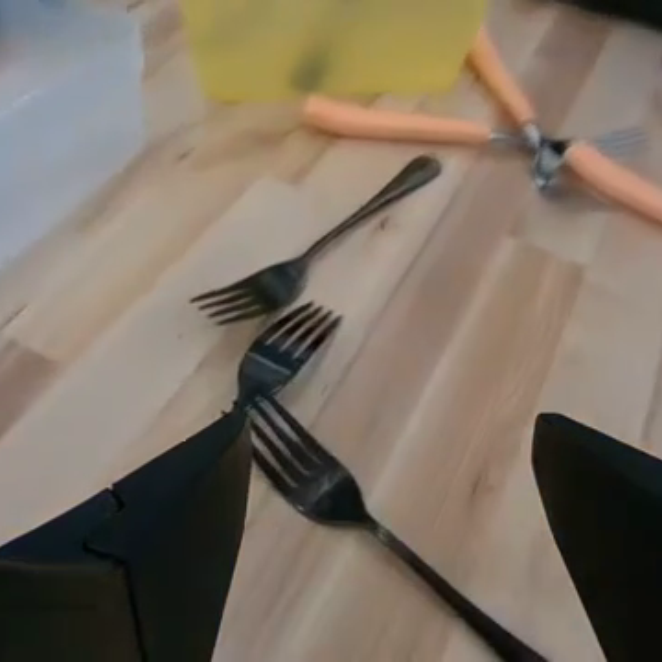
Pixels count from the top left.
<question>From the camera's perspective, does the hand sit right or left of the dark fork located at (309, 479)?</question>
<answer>right</answer>
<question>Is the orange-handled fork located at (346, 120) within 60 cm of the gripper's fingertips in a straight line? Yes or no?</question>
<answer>yes</answer>
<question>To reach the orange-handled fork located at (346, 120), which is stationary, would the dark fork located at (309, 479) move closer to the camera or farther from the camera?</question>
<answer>farther</answer>
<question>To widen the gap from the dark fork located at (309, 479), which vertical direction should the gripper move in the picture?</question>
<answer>up</answer>
